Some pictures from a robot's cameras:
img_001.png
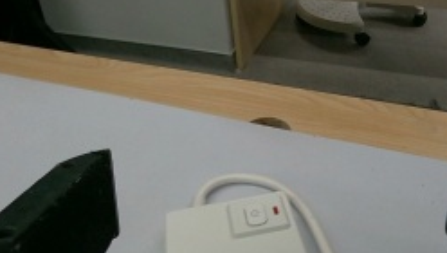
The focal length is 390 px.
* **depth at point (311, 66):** 5.5 ft
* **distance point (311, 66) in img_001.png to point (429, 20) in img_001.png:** 2.4 ft
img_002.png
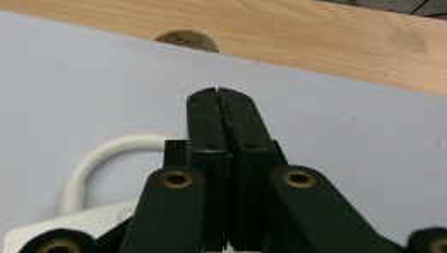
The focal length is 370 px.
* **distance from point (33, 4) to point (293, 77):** 0.7 ft
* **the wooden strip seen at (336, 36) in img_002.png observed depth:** 0.9 ft
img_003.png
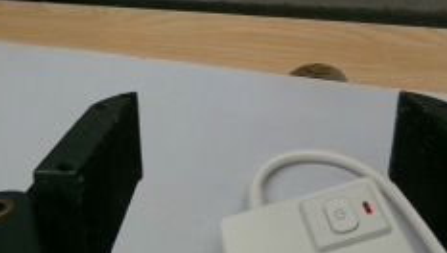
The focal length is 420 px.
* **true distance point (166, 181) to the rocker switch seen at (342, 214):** 0.4 ft
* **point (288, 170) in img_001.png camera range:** 1.1 ft
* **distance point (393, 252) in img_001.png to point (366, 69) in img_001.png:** 4.9 ft
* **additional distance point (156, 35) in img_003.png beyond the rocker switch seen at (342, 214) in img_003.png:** 0.7 ft
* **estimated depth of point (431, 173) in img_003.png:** 0.3 ft
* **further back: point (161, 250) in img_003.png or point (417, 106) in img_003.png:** Point (161, 250) in img_003.png
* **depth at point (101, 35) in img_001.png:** 6.1 ft
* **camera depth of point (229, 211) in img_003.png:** 0.8 ft
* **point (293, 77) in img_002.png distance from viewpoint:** 0.7 ft
